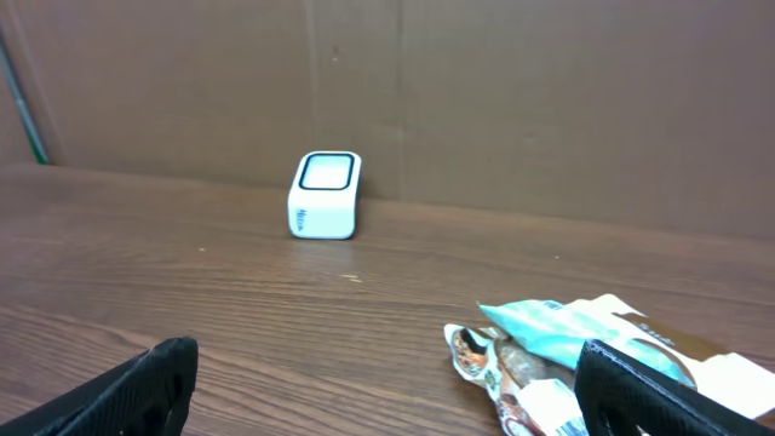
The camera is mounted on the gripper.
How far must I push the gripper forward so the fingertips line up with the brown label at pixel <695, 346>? 0.189 m or so.
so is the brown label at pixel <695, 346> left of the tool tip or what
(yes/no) No.
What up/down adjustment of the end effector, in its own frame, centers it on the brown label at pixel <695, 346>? The gripper should go 0.171 m down.
